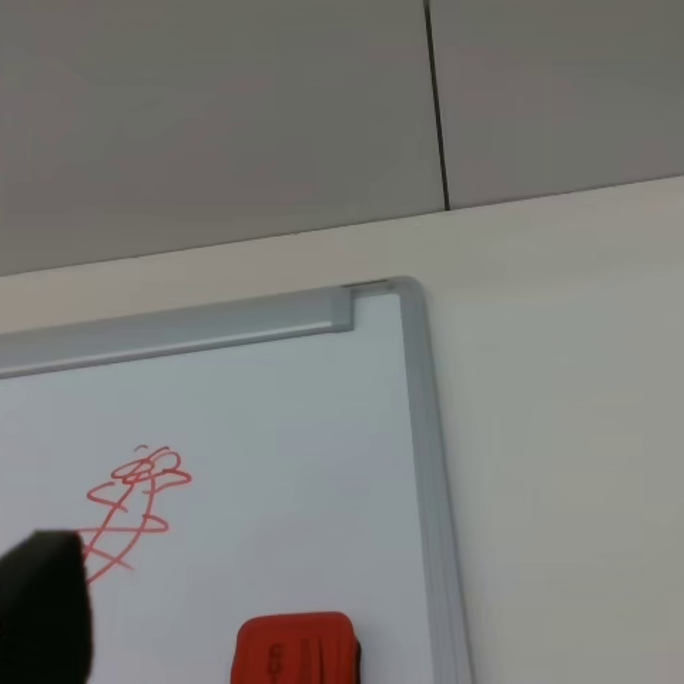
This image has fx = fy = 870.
the eraser forward offset from the jaw tips along the gripper's axis: 21.8 cm
L/R of the eraser w.r.t. gripper: left
